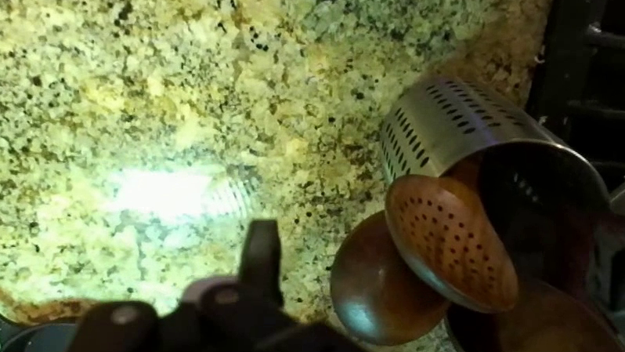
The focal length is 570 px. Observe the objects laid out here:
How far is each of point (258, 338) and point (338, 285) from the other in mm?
191

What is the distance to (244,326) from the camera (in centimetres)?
10.3

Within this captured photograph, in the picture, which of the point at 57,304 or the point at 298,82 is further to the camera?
the point at 57,304

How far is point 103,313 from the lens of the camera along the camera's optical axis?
102 mm

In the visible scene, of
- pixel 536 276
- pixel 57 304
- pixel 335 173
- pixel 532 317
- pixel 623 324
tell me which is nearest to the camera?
pixel 623 324

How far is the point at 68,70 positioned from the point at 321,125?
0.704ft

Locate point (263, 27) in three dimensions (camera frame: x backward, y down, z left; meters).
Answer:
(-0.474, -0.121, 0.040)

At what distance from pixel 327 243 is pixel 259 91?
0.156 meters

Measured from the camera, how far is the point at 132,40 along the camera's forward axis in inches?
18.76

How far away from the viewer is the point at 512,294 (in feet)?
0.900

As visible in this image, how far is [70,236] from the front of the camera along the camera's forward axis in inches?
21.18

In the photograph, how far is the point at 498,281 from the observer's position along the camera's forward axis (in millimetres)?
279

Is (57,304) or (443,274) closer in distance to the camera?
(443,274)

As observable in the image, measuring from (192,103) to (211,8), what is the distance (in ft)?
0.264

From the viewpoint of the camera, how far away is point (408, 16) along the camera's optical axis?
1.546 feet

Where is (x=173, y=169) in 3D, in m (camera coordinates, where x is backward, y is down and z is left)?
(-0.516, -0.005, 0.124)

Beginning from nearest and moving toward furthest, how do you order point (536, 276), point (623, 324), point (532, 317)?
point (623, 324) < point (532, 317) < point (536, 276)

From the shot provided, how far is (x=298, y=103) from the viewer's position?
49.6 cm

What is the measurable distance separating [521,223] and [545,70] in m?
0.172

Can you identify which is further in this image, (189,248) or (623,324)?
(189,248)

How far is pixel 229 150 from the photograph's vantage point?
51.1 cm

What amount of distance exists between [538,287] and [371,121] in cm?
23.6

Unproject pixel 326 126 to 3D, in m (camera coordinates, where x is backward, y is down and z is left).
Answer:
(-0.503, -0.043, -0.013)
